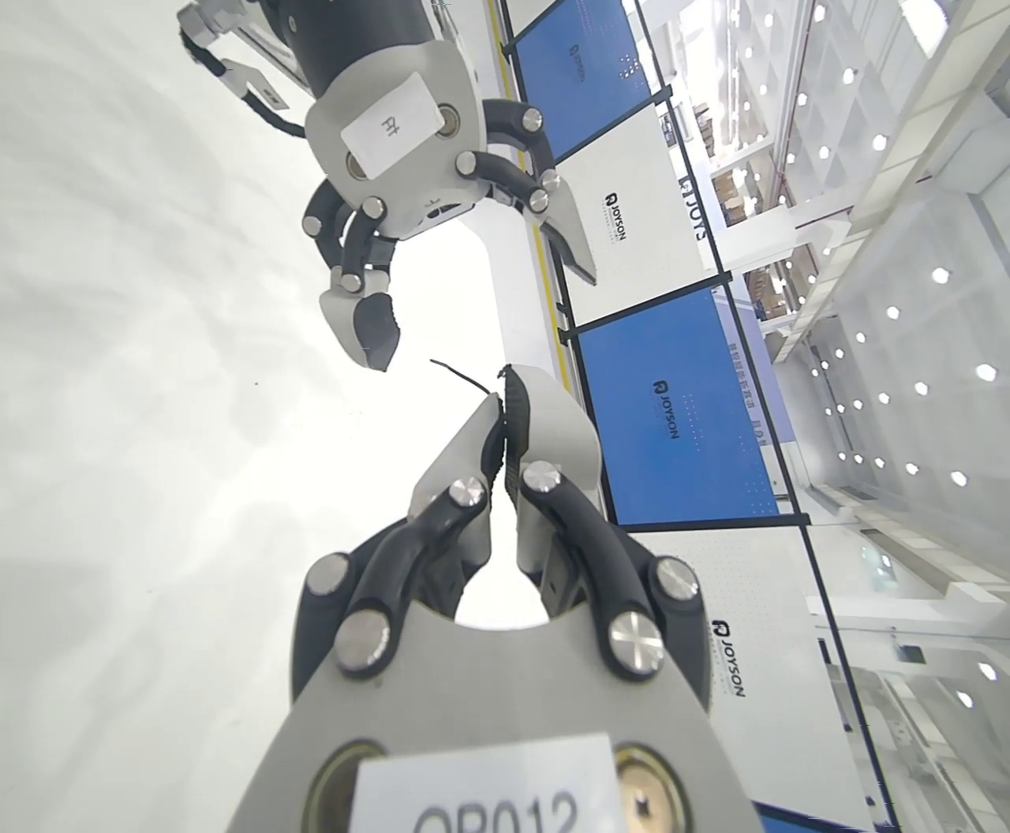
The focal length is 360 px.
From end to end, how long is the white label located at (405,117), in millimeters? 38 millimeters
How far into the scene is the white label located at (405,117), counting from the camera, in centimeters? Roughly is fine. 14 centimeters
